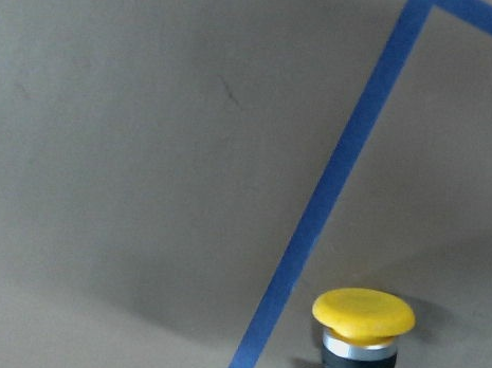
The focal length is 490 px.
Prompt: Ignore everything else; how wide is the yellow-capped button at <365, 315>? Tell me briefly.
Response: The true width of the yellow-capped button at <365, 315> is 0.036 m.

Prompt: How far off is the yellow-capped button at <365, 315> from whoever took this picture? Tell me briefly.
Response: The z-distance from the camera to the yellow-capped button at <365, 315> is 0.172 m.

